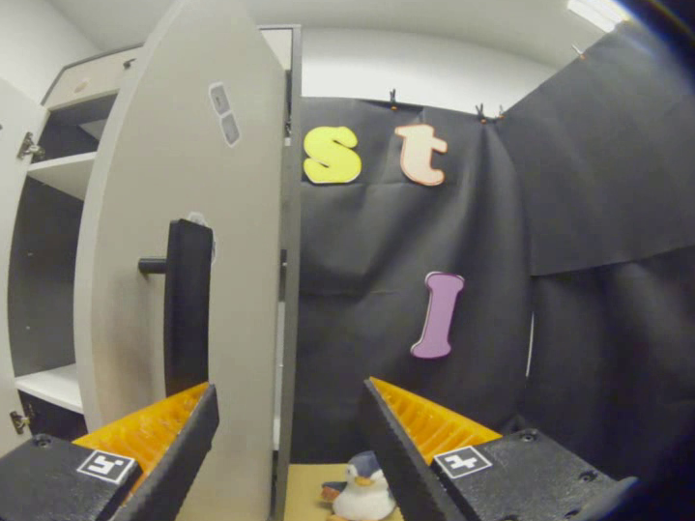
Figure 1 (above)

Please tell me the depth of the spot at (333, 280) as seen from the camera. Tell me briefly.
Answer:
891 millimeters from the camera.
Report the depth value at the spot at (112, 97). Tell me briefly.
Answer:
About 350 millimeters from the camera.
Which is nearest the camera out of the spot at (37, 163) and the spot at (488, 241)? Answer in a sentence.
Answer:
I'd say the spot at (37, 163).
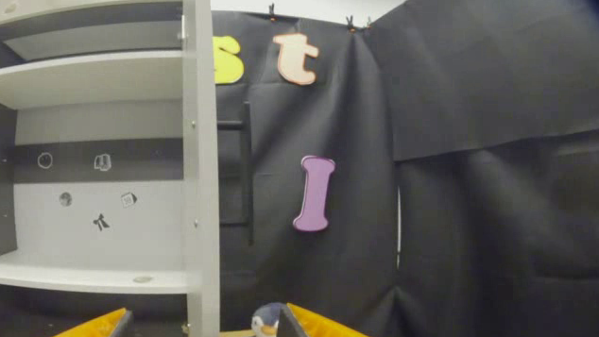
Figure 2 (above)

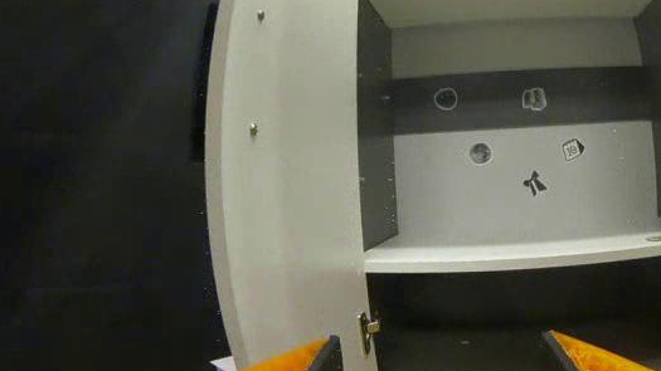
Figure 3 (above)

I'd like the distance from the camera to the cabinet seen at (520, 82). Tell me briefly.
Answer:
About 606 millimeters.
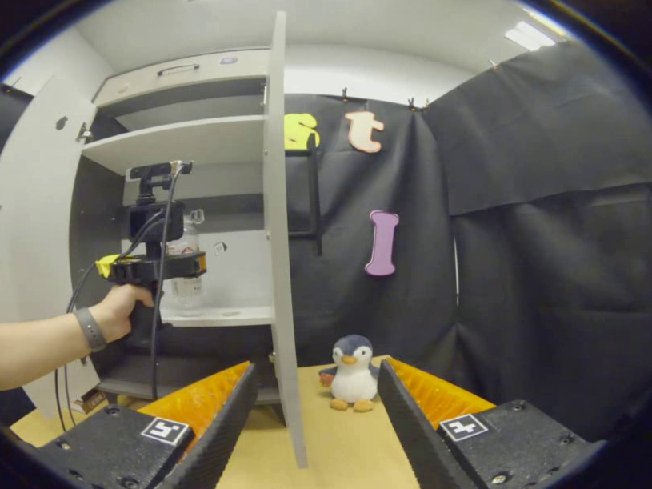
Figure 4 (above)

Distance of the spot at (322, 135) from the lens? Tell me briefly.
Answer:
Looks like 1062 millimeters.
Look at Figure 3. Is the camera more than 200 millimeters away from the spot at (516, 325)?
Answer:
Yes.
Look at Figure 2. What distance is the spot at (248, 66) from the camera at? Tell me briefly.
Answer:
Close to 1093 millimeters.
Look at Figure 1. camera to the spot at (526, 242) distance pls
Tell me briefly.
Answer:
Roughly 950 millimeters.
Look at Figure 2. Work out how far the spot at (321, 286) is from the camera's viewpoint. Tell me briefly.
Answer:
Maybe 1097 millimeters.
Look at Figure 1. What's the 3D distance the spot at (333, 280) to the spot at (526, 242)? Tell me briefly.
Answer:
Roughly 687 millimeters.
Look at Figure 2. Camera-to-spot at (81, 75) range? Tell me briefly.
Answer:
Approximately 446 millimeters.
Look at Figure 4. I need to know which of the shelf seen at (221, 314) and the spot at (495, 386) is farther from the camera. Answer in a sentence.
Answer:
That's the spot at (495, 386).
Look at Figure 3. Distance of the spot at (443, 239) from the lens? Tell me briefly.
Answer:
Close to 672 millimeters.
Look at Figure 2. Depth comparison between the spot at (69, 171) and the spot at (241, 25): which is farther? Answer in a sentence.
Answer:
I'd go with the spot at (241, 25).
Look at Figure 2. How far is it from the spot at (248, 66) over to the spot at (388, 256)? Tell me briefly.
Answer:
About 1009 millimeters apart.
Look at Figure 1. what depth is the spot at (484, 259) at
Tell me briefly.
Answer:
Somewhere near 950 millimeters.
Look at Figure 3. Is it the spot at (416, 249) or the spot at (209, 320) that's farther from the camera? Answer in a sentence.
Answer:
The spot at (209, 320) is deeper.
